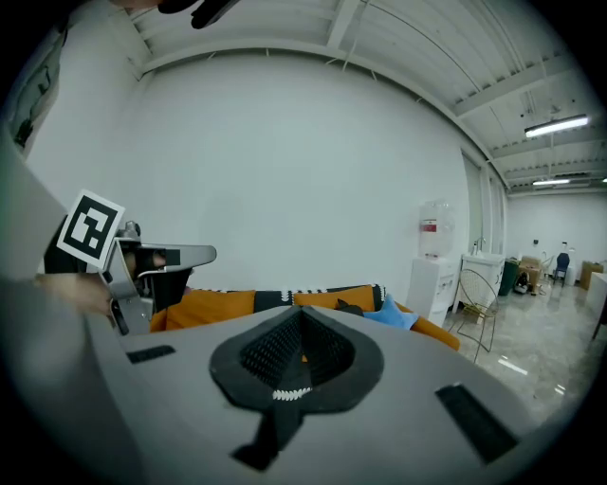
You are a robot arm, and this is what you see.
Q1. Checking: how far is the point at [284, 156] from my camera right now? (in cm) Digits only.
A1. 83.9

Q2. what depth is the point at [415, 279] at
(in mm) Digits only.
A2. 1029

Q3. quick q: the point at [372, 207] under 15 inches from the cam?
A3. no

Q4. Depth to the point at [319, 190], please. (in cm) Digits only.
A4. 89.4

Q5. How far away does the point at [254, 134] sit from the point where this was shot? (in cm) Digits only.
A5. 79.3

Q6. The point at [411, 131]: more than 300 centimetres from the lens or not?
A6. no

